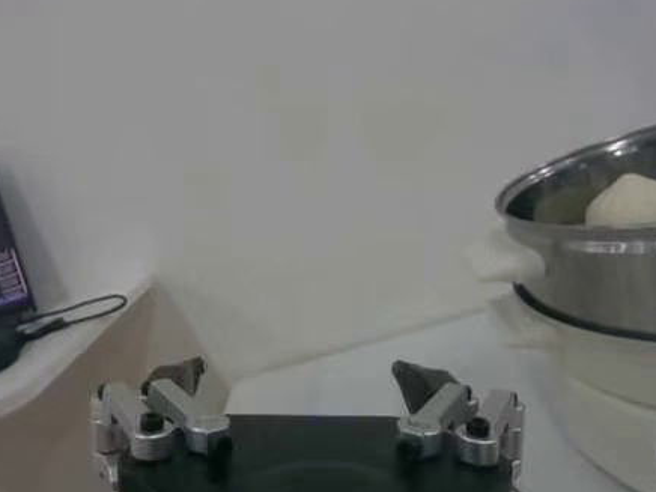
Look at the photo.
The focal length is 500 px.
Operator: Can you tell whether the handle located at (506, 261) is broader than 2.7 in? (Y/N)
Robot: N
